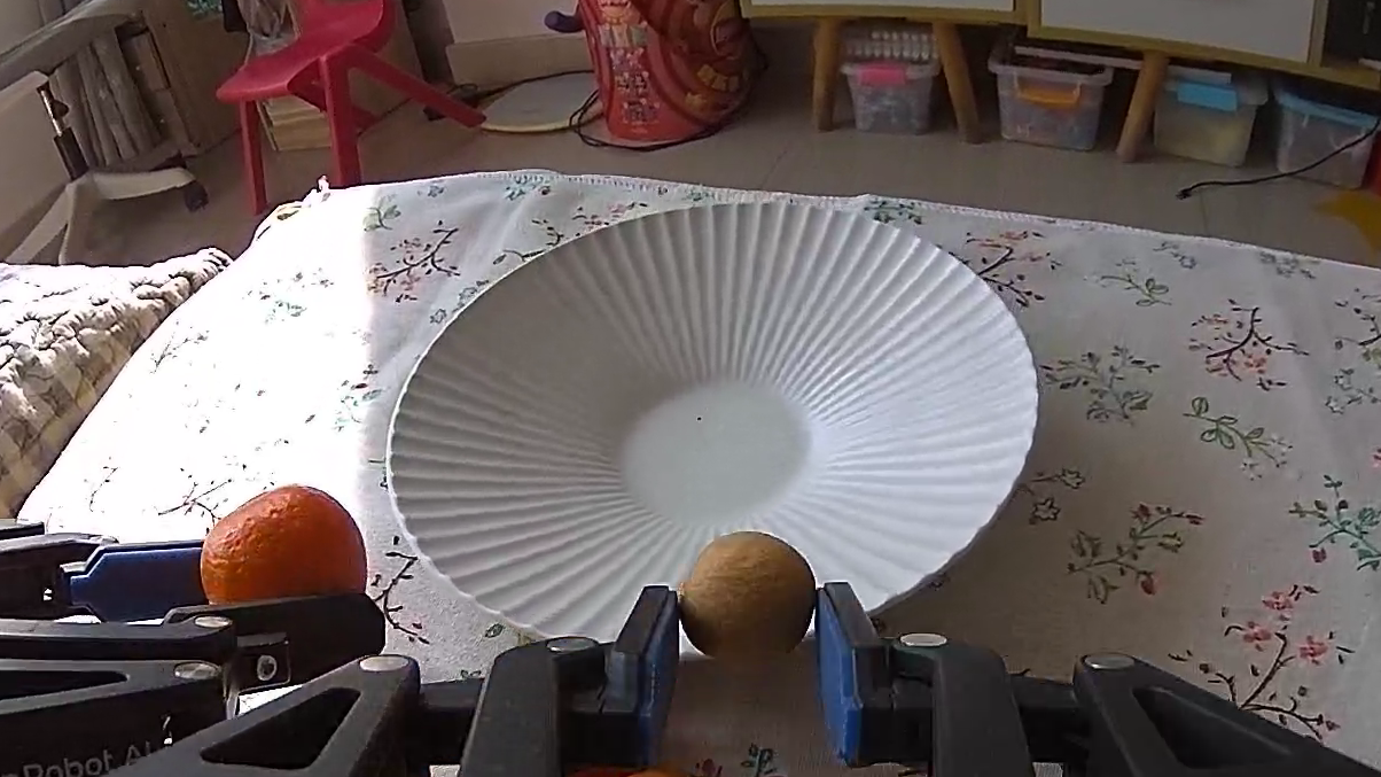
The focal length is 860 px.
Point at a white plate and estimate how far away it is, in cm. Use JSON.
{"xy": [793, 370], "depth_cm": 31.8}
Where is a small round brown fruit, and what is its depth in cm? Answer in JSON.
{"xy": [748, 598], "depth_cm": 13.8}
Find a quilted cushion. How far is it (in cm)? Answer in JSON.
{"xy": [72, 328], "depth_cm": 38.7}
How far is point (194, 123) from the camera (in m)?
1.693
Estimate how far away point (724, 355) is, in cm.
32.7
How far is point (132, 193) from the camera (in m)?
1.427
